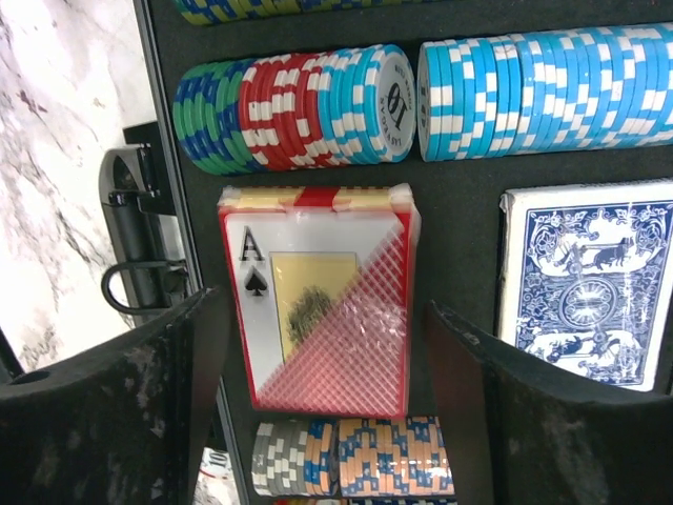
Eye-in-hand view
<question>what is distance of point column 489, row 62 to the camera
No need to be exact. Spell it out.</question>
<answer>Thirteen centimetres</answer>
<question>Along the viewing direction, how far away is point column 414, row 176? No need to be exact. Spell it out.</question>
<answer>Fifteen centimetres</answer>
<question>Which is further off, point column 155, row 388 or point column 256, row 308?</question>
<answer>Point column 256, row 308</answer>
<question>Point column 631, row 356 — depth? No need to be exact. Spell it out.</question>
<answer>Seventeen centimetres</answer>
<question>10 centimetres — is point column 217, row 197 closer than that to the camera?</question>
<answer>No</answer>
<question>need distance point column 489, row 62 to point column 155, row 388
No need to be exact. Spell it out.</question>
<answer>Thirteen centimetres</answer>
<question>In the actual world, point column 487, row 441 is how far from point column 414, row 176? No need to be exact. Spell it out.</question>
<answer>Ten centimetres</answer>
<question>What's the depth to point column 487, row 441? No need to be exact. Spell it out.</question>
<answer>Eight centimetres</answer>
